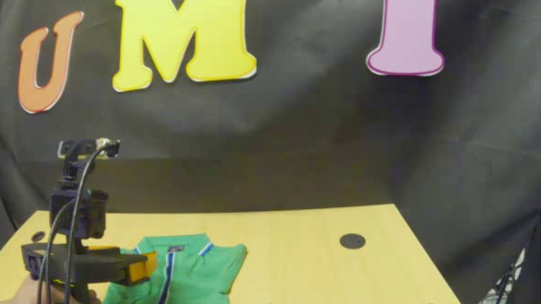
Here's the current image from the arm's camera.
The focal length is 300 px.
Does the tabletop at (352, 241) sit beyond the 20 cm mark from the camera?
yes
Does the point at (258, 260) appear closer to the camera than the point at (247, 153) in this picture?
yes
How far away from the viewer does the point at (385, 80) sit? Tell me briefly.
52.9 cm.
